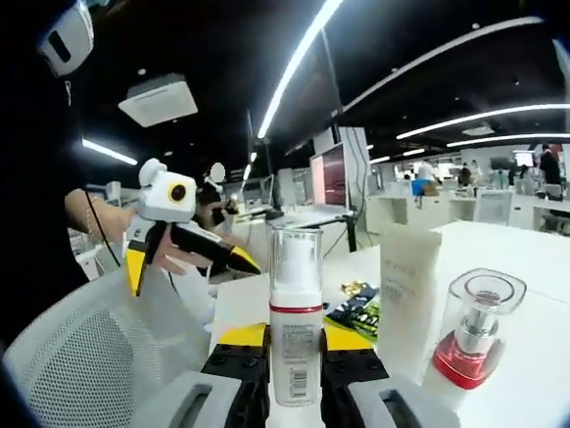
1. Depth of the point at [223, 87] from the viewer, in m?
Around 2.564 meters.
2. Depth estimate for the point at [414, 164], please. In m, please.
Roughly 4.585 meters.
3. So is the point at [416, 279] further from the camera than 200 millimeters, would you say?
no
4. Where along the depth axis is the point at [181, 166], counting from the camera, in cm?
The point at [181, 166] sits about 497.3 centimeters away.
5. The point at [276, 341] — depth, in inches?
Maybe 3.7 inches.
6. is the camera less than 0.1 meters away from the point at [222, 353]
yes
